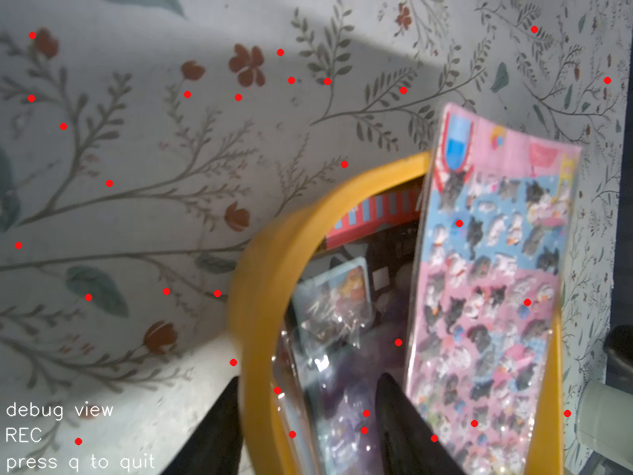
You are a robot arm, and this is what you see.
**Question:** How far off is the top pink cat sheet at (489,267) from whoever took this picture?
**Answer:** It's roughly 108 millimetres from the lens.

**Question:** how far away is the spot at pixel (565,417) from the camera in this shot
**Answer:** Its depth is about 370 millimetres.

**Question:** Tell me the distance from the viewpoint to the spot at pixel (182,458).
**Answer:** 60 millimetres or so.

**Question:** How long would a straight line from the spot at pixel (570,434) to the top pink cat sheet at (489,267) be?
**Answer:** Best guess: 474 millimetres.

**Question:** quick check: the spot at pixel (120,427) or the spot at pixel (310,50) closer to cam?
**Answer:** That's the spot at pixel (120,427).

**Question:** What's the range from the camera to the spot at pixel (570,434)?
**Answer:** Roughly 386 millimetres from the viewpoint.

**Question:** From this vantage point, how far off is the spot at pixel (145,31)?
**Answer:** Around 91 millimetres.

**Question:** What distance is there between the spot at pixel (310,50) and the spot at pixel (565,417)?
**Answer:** I get 523 millimetres.

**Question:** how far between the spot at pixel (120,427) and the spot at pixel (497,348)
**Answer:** Just about 155 millimetres.

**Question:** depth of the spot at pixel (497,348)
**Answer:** About 118 millimetres from the camera.

